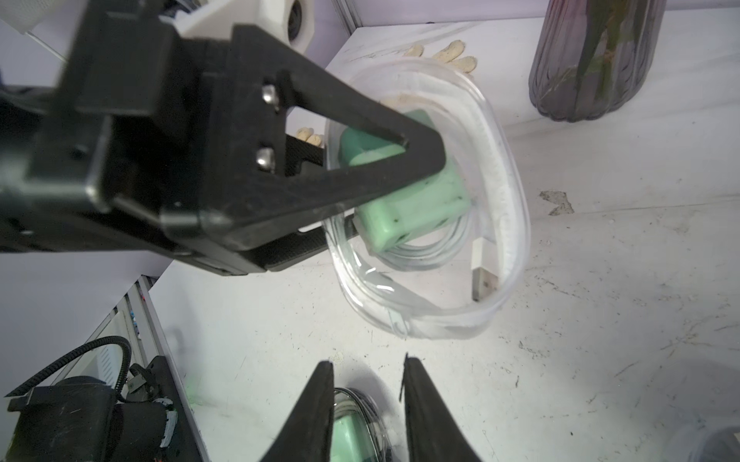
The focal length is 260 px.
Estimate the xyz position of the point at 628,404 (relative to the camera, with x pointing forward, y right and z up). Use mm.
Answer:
(186, 189, -120)

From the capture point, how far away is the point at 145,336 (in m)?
0.45

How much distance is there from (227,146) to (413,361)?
0.282 feet

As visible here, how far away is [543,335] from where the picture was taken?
0.22 m

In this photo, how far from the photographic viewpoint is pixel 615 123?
27.6 cm

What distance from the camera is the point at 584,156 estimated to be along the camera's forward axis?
0.28 m

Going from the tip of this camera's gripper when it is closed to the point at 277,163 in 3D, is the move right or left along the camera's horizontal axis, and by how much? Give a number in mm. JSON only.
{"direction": "left", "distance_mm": 28}

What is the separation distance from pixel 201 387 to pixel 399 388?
0.28 meters

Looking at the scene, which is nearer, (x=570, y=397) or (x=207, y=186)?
(x=207, y=186)

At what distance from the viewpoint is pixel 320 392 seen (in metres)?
0.08

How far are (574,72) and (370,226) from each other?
11.85 inches

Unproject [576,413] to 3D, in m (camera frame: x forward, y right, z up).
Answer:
(0.195, 0.159, -0.132)

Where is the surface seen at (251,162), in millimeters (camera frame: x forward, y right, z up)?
(71, -31, 16)

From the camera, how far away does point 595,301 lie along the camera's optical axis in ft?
0.72

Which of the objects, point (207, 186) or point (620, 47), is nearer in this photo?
point (207, 186)

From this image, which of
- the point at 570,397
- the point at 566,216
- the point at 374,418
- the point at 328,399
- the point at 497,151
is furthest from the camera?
the point at 566,216

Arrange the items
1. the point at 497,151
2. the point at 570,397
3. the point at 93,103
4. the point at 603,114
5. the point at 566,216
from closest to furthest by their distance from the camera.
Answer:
the point at 93,103 → the point at 497,151 → the point at 570,397 → the point at 566,216 → the point at 603,114

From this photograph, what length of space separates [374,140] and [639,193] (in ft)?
0.94

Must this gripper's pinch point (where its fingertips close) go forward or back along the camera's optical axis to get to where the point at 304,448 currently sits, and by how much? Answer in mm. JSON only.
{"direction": "back", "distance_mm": 36}

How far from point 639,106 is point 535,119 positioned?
0.304 ft

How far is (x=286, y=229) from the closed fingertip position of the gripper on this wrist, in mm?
57

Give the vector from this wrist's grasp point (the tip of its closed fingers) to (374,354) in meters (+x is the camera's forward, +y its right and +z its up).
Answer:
(0.179, 0.009, -0.077)

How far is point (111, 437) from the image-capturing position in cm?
27.4

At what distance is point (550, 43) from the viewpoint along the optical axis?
0.26 metres

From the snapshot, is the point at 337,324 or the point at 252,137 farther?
the point at 337,324

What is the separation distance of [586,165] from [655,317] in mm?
143

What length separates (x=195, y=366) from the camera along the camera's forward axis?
0.37m
